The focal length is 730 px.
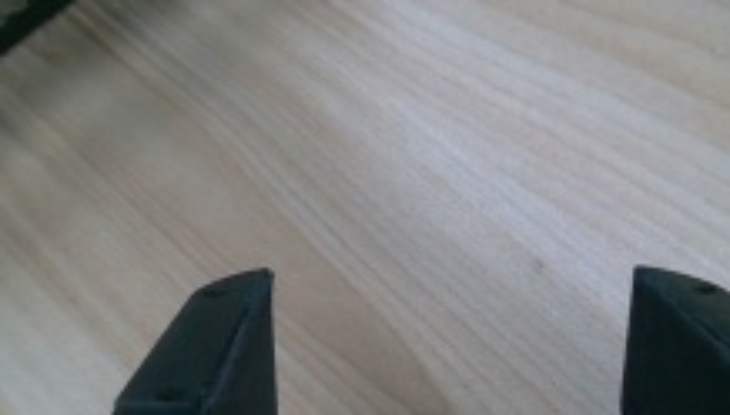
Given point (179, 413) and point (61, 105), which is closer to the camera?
point (179, 413)

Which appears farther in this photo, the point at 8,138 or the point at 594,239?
the point at 8,138

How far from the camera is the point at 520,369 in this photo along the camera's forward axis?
14.4cm

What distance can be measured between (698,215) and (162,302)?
11.9 centimetres

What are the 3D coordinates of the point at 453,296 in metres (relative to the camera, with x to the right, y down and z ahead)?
(0.019, 0.019, 0.153)

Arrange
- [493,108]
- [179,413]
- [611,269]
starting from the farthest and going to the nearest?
[493,108], [611,269], [179,413]

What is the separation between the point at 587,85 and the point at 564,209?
0.116 feet

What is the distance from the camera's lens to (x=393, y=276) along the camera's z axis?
0.515ft

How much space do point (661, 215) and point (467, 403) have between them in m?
0.060

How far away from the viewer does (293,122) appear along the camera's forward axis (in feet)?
0.594

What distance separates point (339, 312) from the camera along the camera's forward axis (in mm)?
154

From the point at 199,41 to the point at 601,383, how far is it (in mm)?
132

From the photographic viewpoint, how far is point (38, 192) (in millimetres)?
178

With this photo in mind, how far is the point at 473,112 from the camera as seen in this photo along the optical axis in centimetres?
17.7

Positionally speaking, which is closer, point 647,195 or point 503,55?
point 647,195

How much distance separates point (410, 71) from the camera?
0.185 metres

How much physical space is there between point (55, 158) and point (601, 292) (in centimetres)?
13.3

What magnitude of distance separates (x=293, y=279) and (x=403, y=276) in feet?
0.079

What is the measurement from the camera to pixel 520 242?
0.518 feet

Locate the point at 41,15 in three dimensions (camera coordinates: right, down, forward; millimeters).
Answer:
(-71, -42, 168)

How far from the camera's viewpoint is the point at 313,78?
0.614 ft

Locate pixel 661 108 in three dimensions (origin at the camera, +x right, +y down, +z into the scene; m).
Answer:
(0.070, -0.023, 0.172)

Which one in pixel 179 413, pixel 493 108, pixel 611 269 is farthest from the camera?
pixel 493 108
